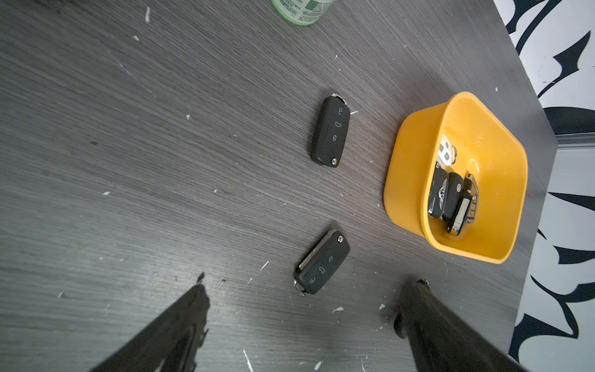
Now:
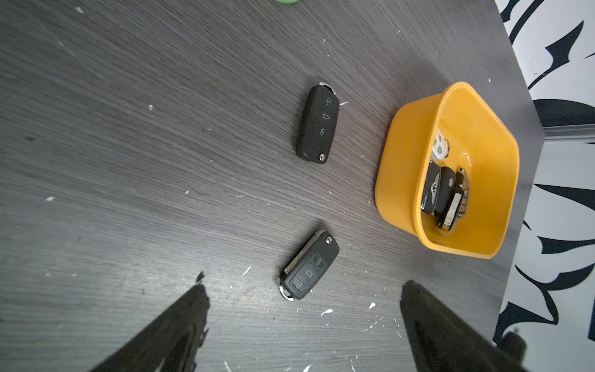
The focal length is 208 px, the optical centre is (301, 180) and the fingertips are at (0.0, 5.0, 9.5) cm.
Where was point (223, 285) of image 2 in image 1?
[244, 277]
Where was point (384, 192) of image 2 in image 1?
[392, 195]
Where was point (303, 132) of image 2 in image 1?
[316, 138]
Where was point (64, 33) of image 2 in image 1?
[124, 57]
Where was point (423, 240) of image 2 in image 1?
[431, 242]
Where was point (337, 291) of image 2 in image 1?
[348, 289]
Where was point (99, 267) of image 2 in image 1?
[141, 254]
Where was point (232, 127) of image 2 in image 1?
[254, 134]
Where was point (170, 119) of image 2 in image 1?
[203, 127]
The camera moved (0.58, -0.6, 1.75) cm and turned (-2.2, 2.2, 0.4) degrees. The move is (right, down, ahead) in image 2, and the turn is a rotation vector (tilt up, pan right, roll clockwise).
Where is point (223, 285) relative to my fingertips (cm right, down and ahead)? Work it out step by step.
Match in image 1: (244, 277)
Lens distortion: small
With the camera's turn undone = (244, 277) rotated by (2.2, -2.2, -0.4) degrees = (237, 269)
Disparity in y = 269 - 285 = -16 px
Pixels from centre = 269 - 180 = 89 px
Depth = (focal length * move down - pixels from centre * move ahead) / disparity = (208 * (-0.6) - 89 * 1.75) / (-16) = (-124.8 - 155.75) / (-16) = -280.55 / (-16) = 17.5 cm
Right of the camera ~ -6.7 cm
Down from the camera ~ 8.4 cm
Offset = (right, down, depth) - fingertips = (-6.7, 8.4, 17.5) - (0.0, 5.0, 9.5) = (-6.7, 3.4, 8.0) cm
Between the fingers? no
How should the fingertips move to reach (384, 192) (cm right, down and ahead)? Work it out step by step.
Match in image 1: (392, 195)
Lens distortion: small
With the camera's turn undone = (392, 195) rotated by (2.2, -2.2, -0.4) degrees = (383, 186)
Disparity in y = 186 - 192 = -6 px, too small to triangulate
Depth by eye ~ 22.9 cm
Right of the camera = (x - centre x) * depth / focal length = (384 - 301) * 22.9 / 208 = 9.1 cm
Down from the camera = (y - centre y) * depth / focal length = (192 - 180) * 22.9 / 208 = 1.3 cm
Offset = (right, down, depth) - fingertips = (9.1, 1.3, 22.9) - (0.0, 5.0, 9.5) = (9.1, -3.7, 13.4) cm
Between the fingers? no
